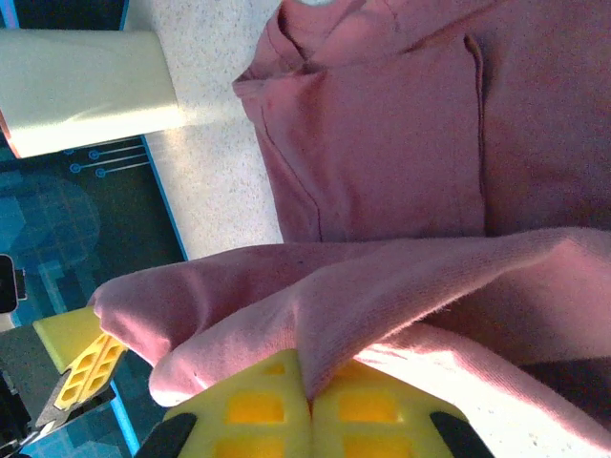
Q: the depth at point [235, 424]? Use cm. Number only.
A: 6.2
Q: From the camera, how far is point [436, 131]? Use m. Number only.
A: 0.203
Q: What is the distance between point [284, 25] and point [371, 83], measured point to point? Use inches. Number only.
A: 3.8
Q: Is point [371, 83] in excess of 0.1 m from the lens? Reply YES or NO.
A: YES
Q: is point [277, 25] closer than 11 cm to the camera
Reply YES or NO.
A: NO
